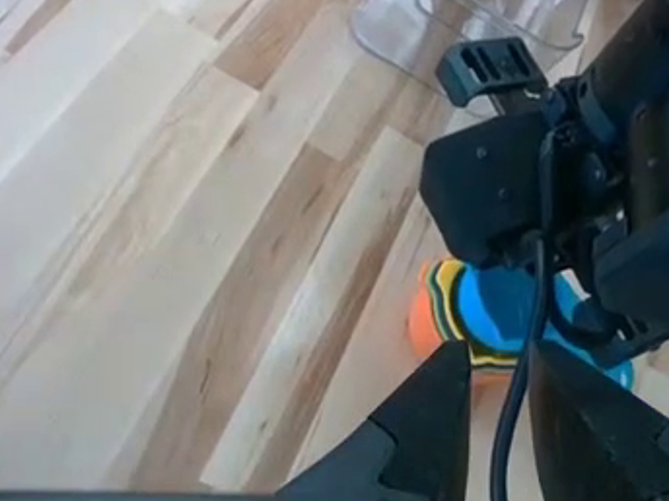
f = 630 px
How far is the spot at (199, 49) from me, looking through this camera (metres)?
~0.47 metres

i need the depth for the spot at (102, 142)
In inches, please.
~17 inches

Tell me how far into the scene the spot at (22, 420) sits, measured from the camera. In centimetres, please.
~36 centimetres

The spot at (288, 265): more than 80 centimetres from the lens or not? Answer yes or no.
no

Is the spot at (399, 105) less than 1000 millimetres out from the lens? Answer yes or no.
yes

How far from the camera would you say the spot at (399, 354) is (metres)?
~0.42 metres

